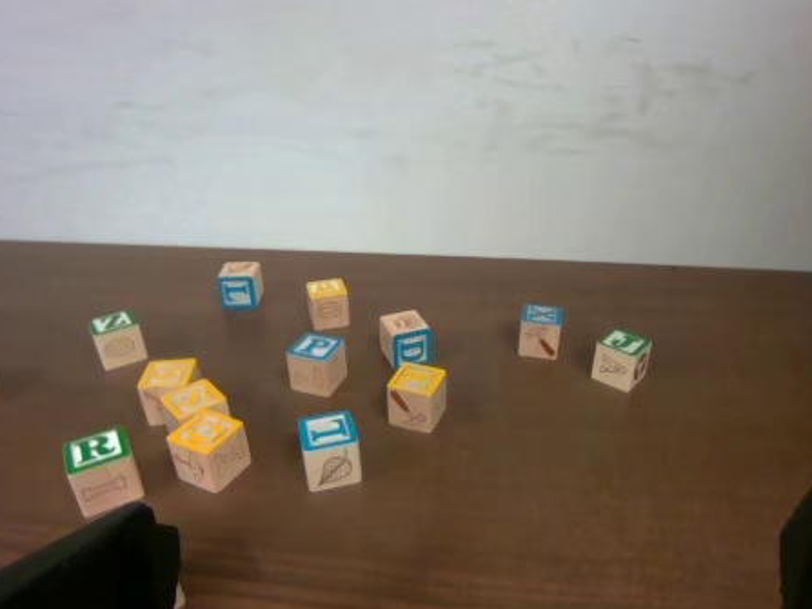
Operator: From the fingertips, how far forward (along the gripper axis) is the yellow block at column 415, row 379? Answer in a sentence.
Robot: Projected onto the approach axis, the distance from the fingertips to the yellow block at column 415, row 379 comes to 256 millimeters.
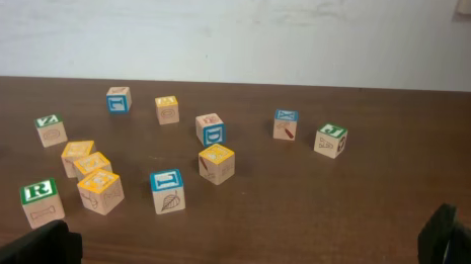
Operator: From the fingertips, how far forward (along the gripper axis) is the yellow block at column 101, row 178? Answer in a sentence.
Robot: Projected onto the approach axis, the distance from the fingertips to the yellow block at column 101, row 178 comes to 208 millimeters.
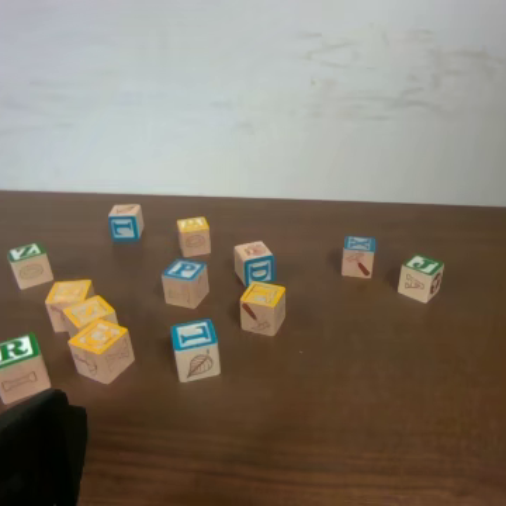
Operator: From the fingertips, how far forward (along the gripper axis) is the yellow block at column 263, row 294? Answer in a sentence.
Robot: Projected onto the approach axis, the distance from the fingertips to the yellow block at column 263, row 294 comes to 255 millimeters.
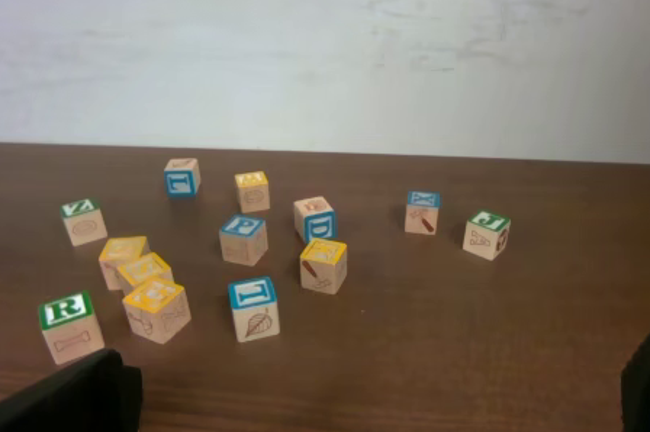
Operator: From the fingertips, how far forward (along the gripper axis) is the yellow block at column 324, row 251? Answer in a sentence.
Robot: Projected onto the approach axis, the distance from the fingertips to the yellow block at column 324, row 251 comes to 254 millimeters.
